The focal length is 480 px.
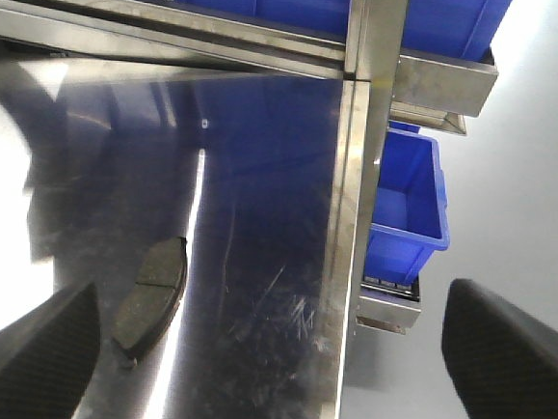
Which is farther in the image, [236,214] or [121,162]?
[121,162]

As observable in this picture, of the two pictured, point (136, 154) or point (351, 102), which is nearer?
point (136, 154)

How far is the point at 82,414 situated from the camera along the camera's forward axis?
311 millimetres

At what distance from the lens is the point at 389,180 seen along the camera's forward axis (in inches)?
50.84

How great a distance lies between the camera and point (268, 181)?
18.48 inches

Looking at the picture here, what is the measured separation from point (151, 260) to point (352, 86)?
0.34 meters

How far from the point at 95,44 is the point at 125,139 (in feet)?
0.68

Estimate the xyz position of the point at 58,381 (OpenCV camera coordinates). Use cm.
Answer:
(-4.5, 3.5, 9.9)

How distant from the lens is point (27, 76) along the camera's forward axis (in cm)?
61.5

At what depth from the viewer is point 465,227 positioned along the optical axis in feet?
4.80

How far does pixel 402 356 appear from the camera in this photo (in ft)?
3.88

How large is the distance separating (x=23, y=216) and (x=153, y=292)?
0.17m

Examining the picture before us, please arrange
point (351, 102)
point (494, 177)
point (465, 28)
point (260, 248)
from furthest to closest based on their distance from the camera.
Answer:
point (494, 177) → point (465, 28) → point (351, 102) → point (260, 248)

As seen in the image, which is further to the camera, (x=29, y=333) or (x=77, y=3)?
(x=77, y=3)

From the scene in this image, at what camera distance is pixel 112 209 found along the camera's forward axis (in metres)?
0.44

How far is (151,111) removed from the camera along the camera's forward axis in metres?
0.56

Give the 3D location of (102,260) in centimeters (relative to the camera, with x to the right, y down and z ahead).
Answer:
(-14.8, 4.2, 39.9)

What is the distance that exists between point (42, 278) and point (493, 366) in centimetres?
37.1

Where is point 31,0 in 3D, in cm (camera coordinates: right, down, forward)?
(-34.4, -29.1, 65.4)

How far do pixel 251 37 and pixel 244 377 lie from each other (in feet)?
1.54

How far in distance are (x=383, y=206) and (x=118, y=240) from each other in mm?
942

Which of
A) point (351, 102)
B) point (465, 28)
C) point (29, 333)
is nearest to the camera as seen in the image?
point (29, 333)

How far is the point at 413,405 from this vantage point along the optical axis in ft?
3.65
